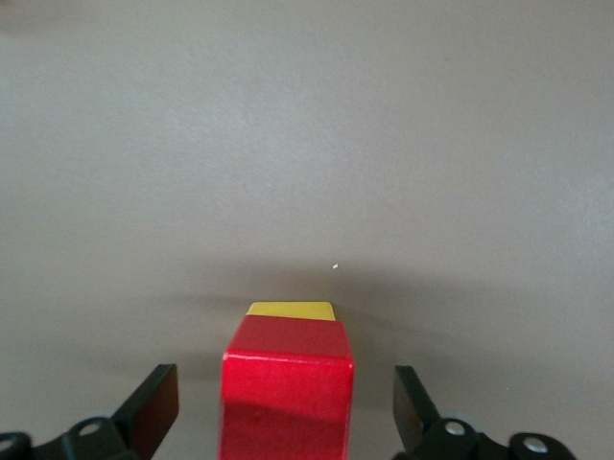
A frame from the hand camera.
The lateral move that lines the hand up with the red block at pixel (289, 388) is 0.2 centimeters right.
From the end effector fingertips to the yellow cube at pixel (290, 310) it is 5.3 centimeters.
